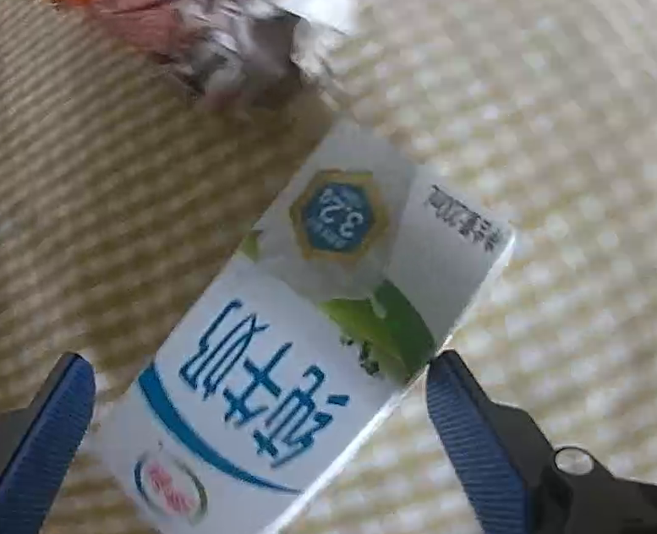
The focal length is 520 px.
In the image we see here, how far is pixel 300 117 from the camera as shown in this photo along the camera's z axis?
6.56 inches

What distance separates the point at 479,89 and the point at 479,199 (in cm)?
3.7

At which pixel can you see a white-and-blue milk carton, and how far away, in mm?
(308, 351), 125 mm

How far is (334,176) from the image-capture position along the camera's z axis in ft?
0.44

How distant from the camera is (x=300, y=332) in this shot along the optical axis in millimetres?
127

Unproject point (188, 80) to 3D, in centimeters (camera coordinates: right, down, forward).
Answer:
(-4.2, -5.6, 14.7)

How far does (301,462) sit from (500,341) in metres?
0.06

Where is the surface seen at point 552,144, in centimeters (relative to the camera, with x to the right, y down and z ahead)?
(6.9, -3.5, 14.4)

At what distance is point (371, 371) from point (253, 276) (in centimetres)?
3.9

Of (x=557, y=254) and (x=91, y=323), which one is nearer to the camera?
(x=557, y=254)

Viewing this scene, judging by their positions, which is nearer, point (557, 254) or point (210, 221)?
point (557, 254)

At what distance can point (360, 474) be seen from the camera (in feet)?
0.46

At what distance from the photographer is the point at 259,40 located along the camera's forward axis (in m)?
0.13

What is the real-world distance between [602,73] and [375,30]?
0.259ft

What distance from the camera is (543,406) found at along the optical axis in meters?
0.13

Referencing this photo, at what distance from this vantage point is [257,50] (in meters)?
0.13

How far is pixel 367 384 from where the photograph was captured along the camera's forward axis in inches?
4.72

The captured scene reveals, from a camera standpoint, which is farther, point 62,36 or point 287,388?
point 62,36
